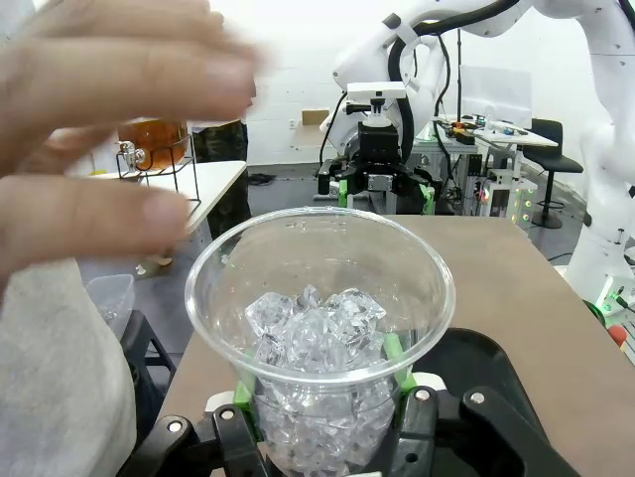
Which one is deeper in the image, the point at (x=214, y=286) or the point at (x=132, y=312)?
Answer: point at (x=132, y=312)
Which one is deeper in the image, the point at (x=121, y=278) or the point at (x=485, y=352)?
Answer: point at (x=121, y=278)
Which one is deeper in the image, the point at (x=588, y=136) or the point at (x=310, y=424)?
Answer: point at (x=588, y=136)
From where this photo was taken, how far away is the point at (x=538, y=208), in millimetres? Number only.
Answer: 2918
